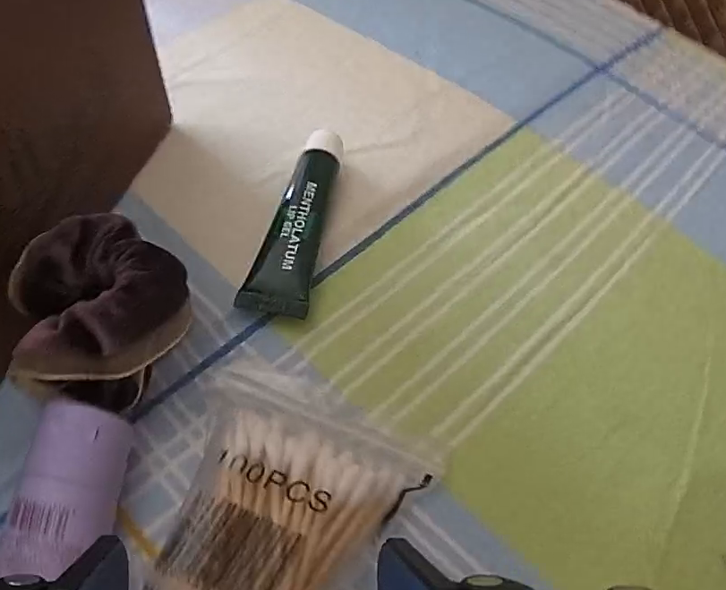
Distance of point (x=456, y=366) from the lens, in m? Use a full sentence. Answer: The distance from the camera to point (x=456, y=366) is 0.209 meters.
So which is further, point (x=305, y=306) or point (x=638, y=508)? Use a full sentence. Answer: In this photo, of point (x=305, y=306) and point (x=638, y=508), the more distant one is point (x=305, y=306).
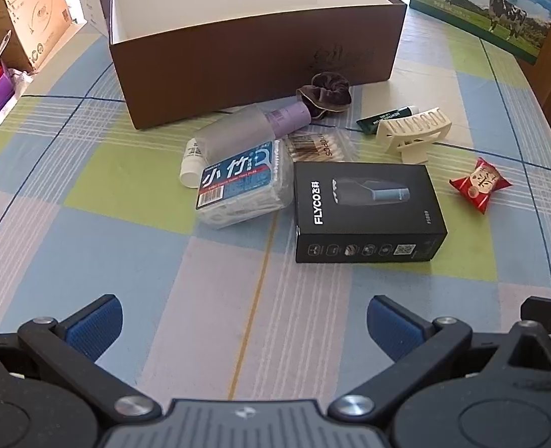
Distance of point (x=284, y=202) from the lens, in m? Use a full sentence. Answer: The distance from the camera to point (x=284, y=202) is 0.309 meters.
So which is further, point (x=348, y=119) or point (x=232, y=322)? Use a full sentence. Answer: In this photo, of point (x=348, y=119) and point (x=232, y=322), the more distant one is point (x=348, y=119).
